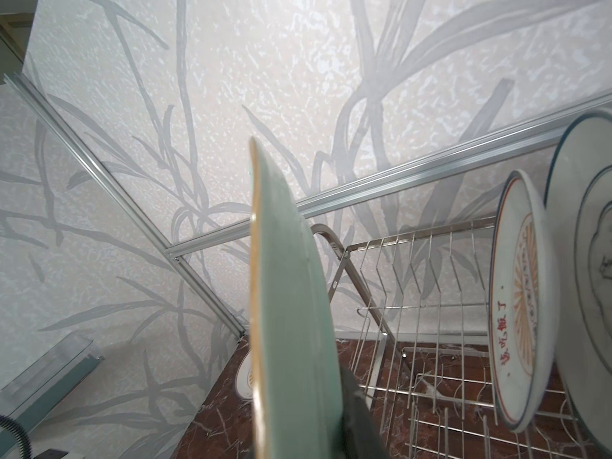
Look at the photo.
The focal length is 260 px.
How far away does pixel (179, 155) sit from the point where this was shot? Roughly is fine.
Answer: About 62 centimeters.
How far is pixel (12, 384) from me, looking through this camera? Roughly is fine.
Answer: About 58 centimeters.
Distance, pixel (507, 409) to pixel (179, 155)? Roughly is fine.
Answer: About 69 centimeters.
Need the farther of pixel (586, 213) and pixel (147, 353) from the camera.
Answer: Pixel (147, 353).
